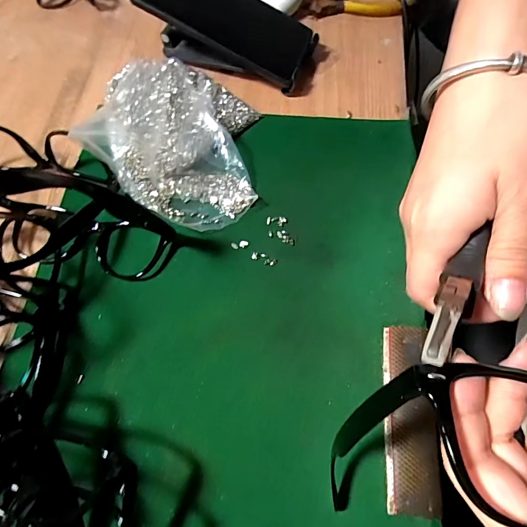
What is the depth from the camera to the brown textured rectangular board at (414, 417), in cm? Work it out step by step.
Edge pixels: (409, 326), (415, 517)
Actual size across the line of sight: about 13.1 cm
Size in pixels = sqrt((415 - 409)^2 + (517 - 326)^2) = 191 px
Focal length: about 360 px
Depth = focal length * actual size / size in pixels = 360 * 13.1 / 191 = 24.7 cm
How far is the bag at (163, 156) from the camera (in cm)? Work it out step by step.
Edge pixels: (108, 84), (256, 201)
Actual size across the line of sight: about 17.0 cm
Size in pixels = sqrt((256 - 108)^2 + (201 - 84)^2) = 189 px
Depth = focal length * actual size / size in pixels = 360 * 17.0 / 189 = 32.4 cm
